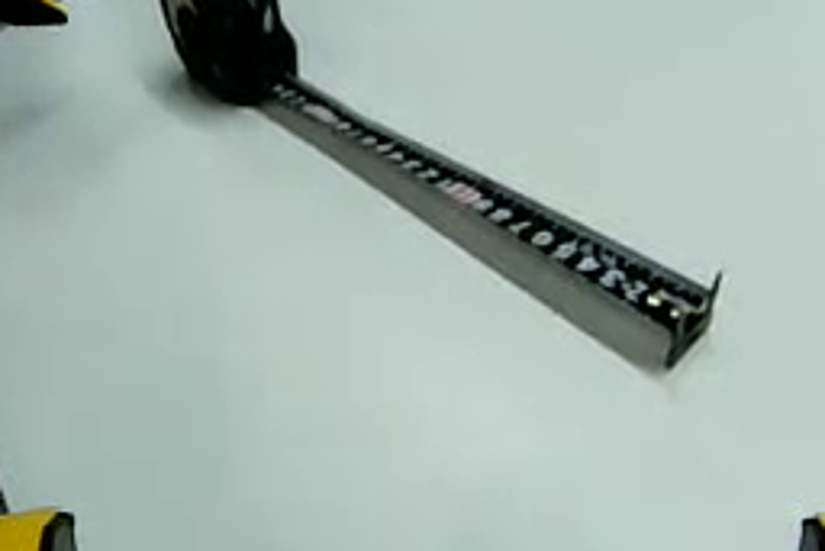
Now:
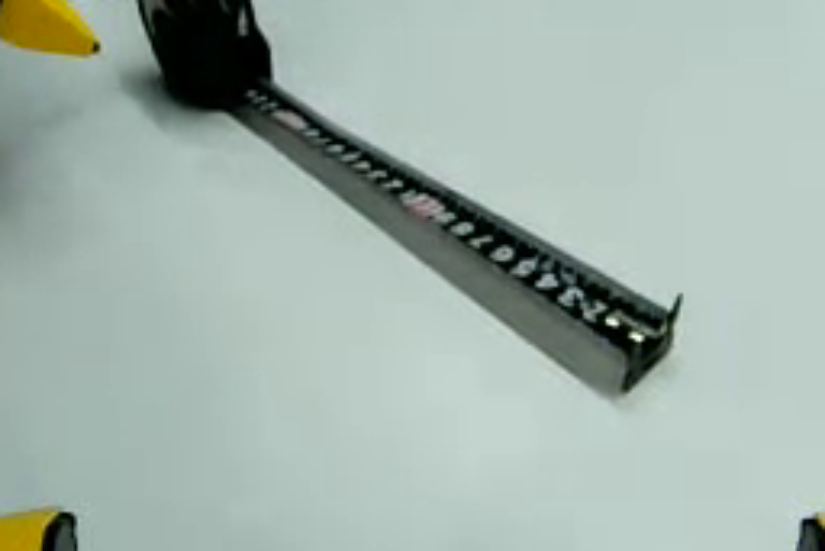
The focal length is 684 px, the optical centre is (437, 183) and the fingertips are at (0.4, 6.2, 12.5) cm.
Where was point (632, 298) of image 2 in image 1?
[672, 277]
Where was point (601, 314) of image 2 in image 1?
[642, 293]
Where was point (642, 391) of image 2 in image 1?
[685, 367]
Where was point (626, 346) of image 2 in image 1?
[669, 323]
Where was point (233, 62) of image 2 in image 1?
[259, 59]
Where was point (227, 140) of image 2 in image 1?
[255, 134]
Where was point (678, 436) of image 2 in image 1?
[719, 411]
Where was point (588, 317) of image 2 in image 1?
[630, 297]
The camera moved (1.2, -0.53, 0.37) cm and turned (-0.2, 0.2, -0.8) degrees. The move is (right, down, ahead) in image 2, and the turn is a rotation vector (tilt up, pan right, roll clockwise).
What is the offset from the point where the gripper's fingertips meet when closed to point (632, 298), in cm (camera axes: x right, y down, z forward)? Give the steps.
Same point in image 1: (672, 277)
Lens distortion: too large to triangulate
Depth ≈ 19.6 cm
Right of the camera ≈ 5.8 cm
Down from the camera ≈ 3.4 cm
Offset = (right, down, depth) - fingertips = (5.8, 3.4, 19.6) - (0.4, 6.2, 12.5) = (5.4, -2.8, 7.1) cm
Between the fingers? no
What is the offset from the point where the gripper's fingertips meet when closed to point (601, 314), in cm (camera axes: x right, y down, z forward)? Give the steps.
Same point in image 1: (642, 293)
Lens distortion: too large to triangulate
Depth ≈ 19.4 cm
Right of the camera ≈ 4.8 cm
Down from the camera ≈ 3.8 cm
Offset = (right, down, depth) - fingertips = (4.8, 3.8, 19.4) - (0.4, 6.2, 12.5) = (4.4, -2.4, 6.9) cm
Between the fingers? no
